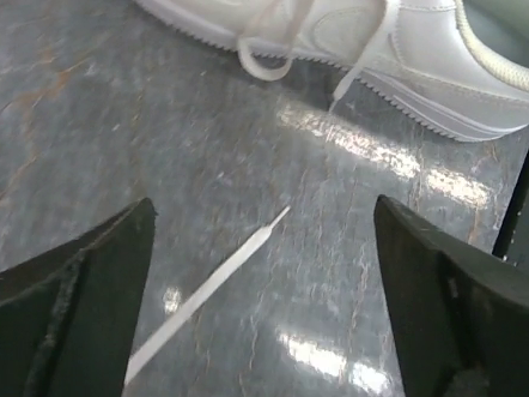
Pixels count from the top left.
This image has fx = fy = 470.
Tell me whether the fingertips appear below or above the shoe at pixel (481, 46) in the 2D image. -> below
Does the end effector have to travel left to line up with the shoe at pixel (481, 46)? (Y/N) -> N
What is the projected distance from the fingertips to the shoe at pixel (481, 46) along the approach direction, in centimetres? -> 9.5
